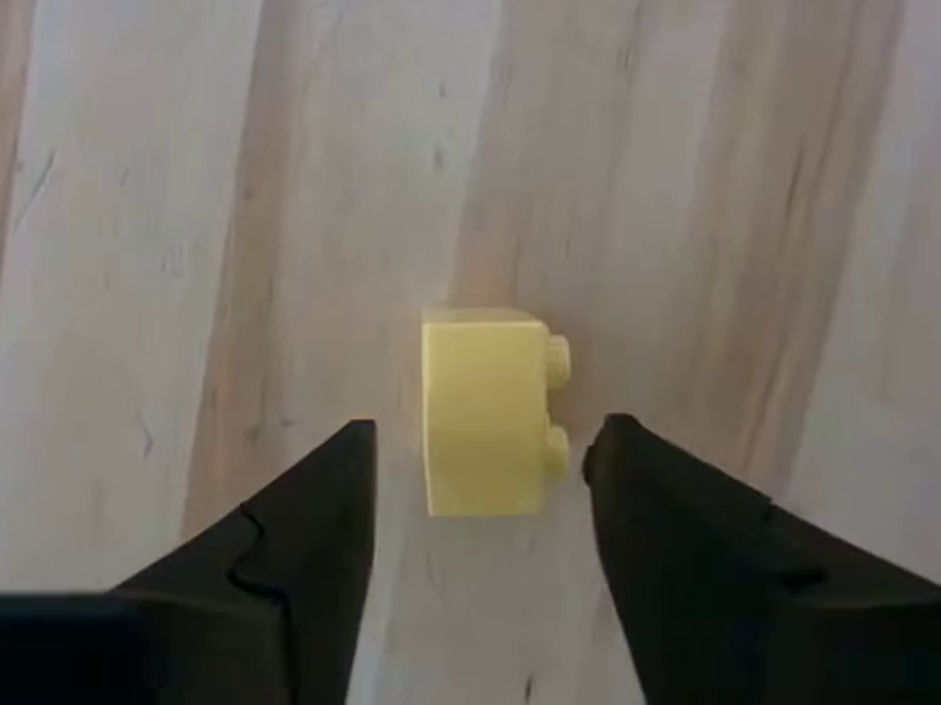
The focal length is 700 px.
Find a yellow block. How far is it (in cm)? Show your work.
Position in the image: (487, 416)
Edge pixels: (422, 411), (550, 411)
Apparent span = 550 - 422 = 128 px
Actual span ~ 2.0 cm
Depth = focal length * actual span / apparent span = 700 * 2.0 / 128 = 10.9 cm
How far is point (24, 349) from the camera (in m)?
0.141
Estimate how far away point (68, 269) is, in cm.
14.0
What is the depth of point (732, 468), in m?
0.146
